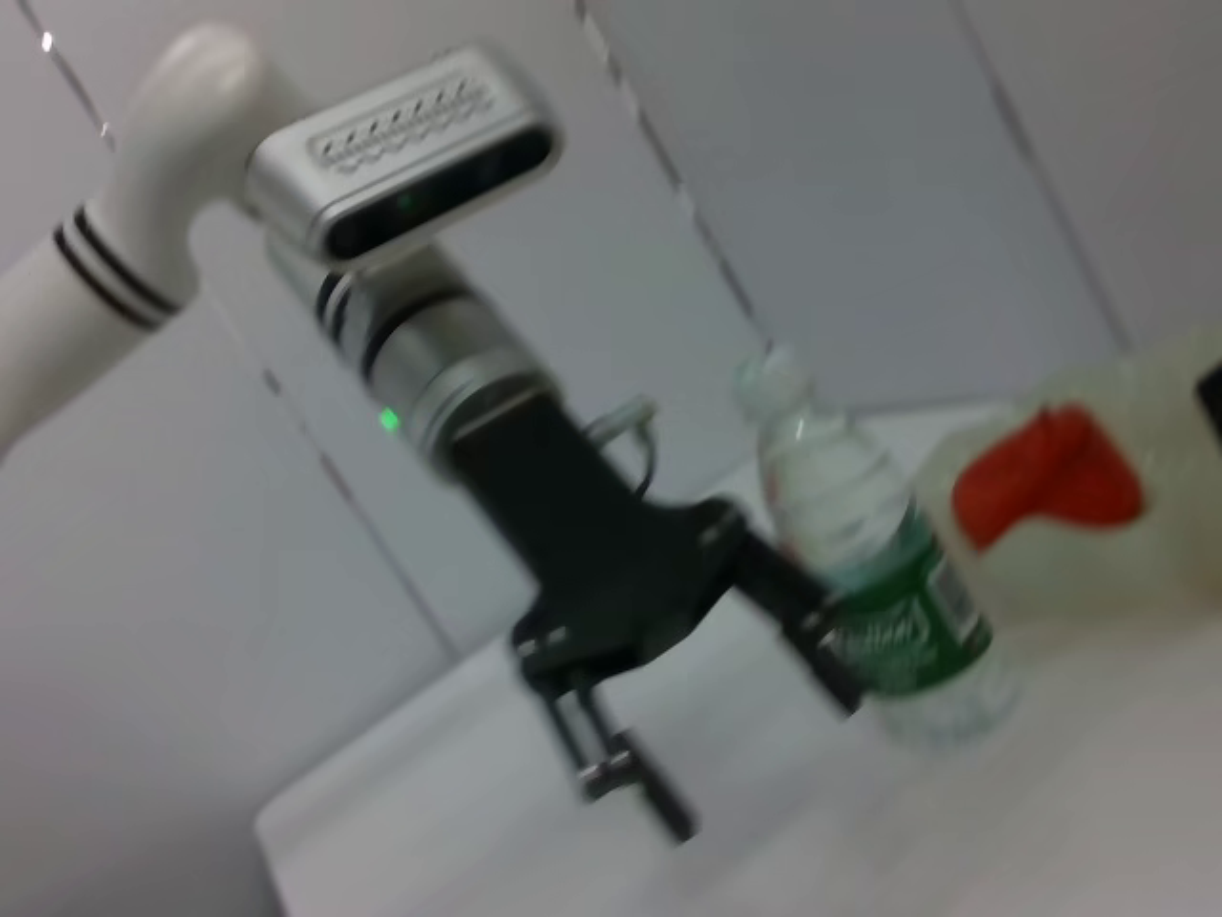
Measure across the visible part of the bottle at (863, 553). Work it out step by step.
Physical span ≈ 17.9 cm
Endpoints: (754, 362), (969, 738)
Span in pixels = √((969 − 754)² + (738 − 362)²) = 433 px
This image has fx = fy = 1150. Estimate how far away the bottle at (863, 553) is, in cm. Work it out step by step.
Distance from the camera = focal length × physical span ÷ span in pixels = 1150 × 17.9 ÷ 433 = 47.5 cm
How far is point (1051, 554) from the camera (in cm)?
48.9
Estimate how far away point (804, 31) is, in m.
0.810
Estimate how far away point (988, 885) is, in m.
0.396
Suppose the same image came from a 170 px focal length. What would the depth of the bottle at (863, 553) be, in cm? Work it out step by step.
Distance from the camera = focal length × physical span ÷ span in pixels = 170 × 17.9 ÷ 433 = 7.0 cm
